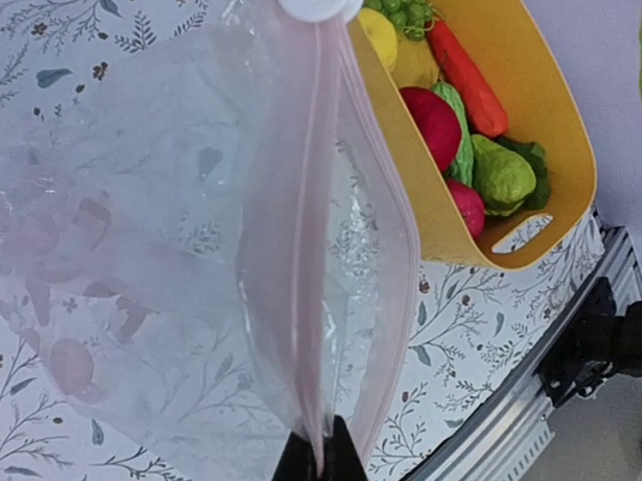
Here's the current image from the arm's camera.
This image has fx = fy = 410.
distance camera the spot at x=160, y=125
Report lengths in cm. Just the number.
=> 30.9
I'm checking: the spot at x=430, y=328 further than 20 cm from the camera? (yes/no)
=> Yes
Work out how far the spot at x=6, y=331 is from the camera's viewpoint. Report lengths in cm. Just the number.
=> 25.0
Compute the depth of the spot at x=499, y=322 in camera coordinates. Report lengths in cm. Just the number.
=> 42.3
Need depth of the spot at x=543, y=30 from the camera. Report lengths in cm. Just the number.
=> 46.5
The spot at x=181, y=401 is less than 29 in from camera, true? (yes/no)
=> Yes
